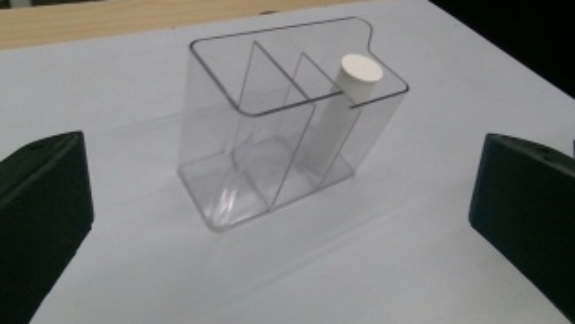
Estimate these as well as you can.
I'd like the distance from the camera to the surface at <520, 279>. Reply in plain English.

The surface at <520, 279> lies at roughly 11.5 inches from the camera.

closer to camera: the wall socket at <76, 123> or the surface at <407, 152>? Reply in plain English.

No wall socket in view, so I can't say.

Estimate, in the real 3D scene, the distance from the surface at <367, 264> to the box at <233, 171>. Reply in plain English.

The straight-line distance between the surface at <367, 264> and the box at <233, 171> is 4.6 inches.

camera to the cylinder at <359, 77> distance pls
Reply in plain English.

Relative to the camera, the cylinder at <359, 77> sits at a depth of 9.3 inches.

